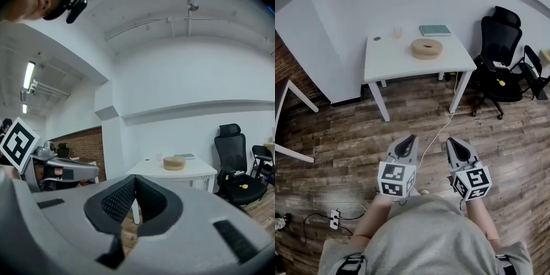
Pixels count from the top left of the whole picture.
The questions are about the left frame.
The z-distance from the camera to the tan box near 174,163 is 691 mm.
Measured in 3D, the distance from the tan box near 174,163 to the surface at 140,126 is 824 mm.
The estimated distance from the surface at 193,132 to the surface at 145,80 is 1083 mm.
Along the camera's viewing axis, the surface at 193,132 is 1056 mm out.
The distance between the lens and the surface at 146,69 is 1136 mm.
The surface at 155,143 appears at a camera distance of 1254 mm.
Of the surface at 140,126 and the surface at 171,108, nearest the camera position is the surface at 171,108.
